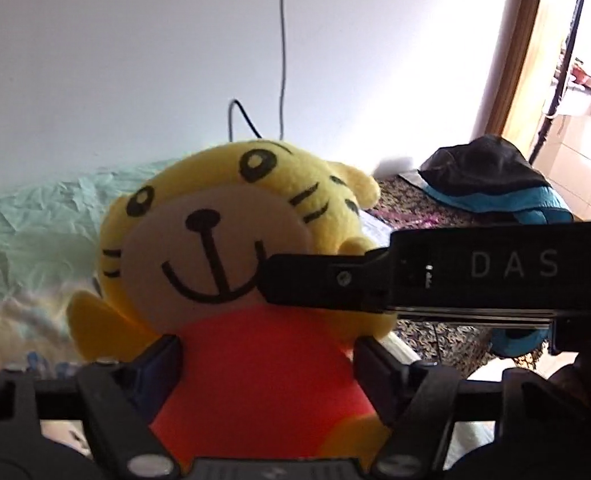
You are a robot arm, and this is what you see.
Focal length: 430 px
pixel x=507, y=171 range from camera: 960 mm
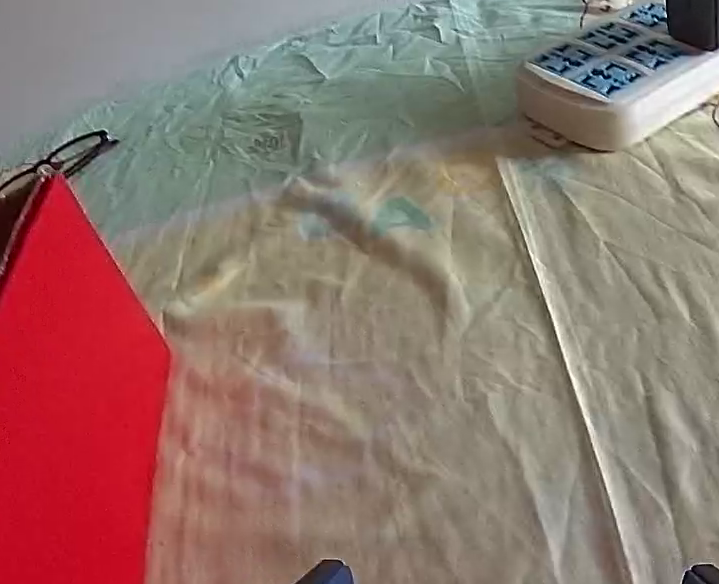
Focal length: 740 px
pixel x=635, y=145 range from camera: 413 mm
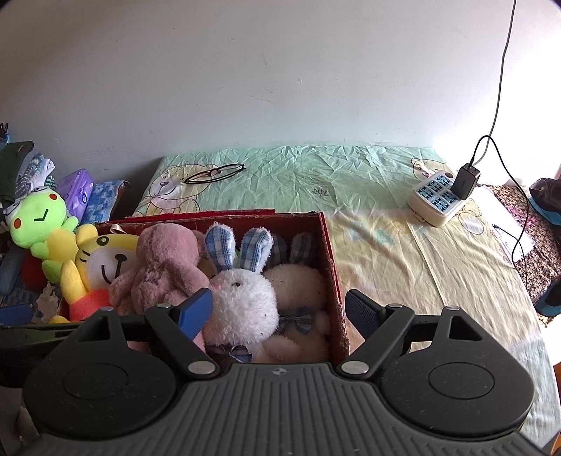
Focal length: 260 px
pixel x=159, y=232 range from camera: 223 mm
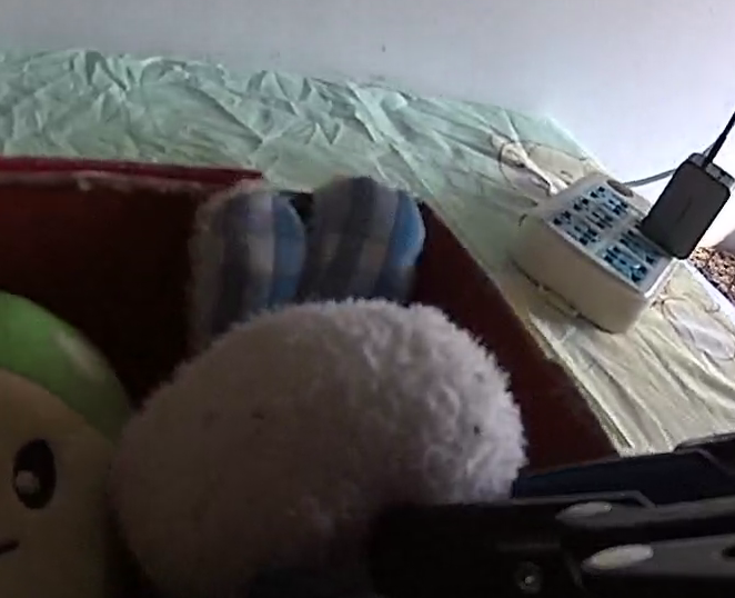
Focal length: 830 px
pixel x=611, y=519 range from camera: 100 mm
